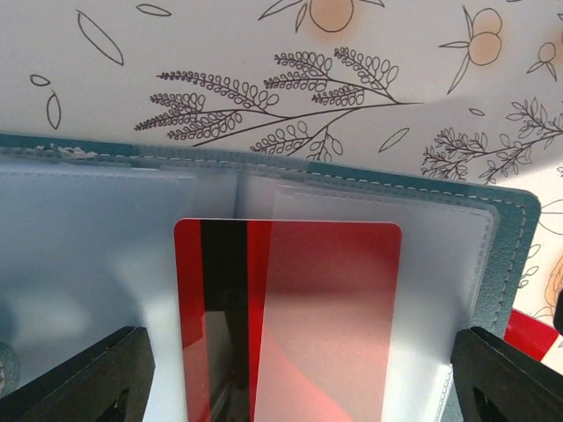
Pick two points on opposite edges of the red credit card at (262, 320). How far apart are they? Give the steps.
True size ≈ 5.3 cm
Opposite edges: (181, 320), (391, 320)
Size in pixels = 391 − 181 = 210 px
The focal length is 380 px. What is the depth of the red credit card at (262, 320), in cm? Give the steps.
Distance from the camera = focal length × true size ÷ size in pixels = 380 × 5.3 ÷ 210 = 9.6 cm
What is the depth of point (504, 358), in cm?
7.1
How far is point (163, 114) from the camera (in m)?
0.093
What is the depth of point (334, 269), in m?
0.094
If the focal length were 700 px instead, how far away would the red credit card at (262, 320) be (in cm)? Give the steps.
Distance from the camera = focal length × true size ÷ size in pixels = 700 × 5.3 ÷ 210 = 17.7 cm
